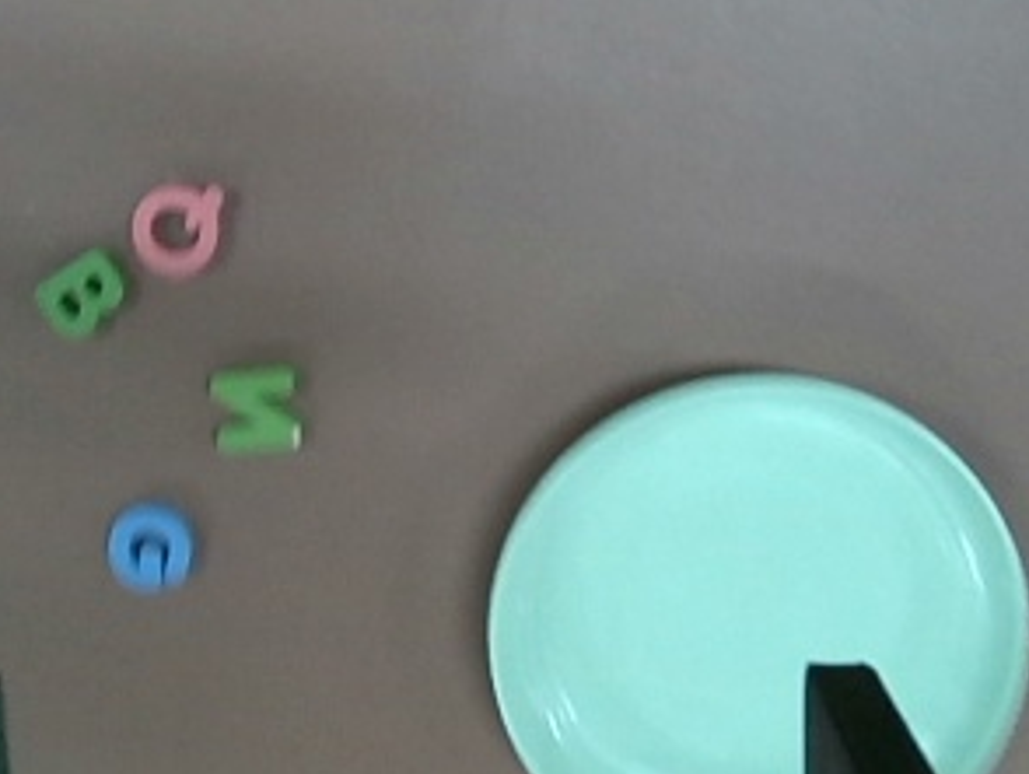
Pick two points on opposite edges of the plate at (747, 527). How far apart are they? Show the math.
True size ≈ 19.8 cm
Opposite edges: (524, 757), (987, 495)
Size in the image = sqrt((987 - 524)^2 + (757 - 495)^2) = 532 px
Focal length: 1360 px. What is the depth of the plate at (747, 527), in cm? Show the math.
Distance from the camera = focal length * true size / size in the image = 1360 * 19.8 / 532 = 50.6 cm
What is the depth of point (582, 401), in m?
0.513
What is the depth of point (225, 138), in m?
0.504
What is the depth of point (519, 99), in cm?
49.9
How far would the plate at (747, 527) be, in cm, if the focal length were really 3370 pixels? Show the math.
Distance from the camera = focal length * true size / size in the image = 3370 * 19.8 / 532 = 125.4 cm
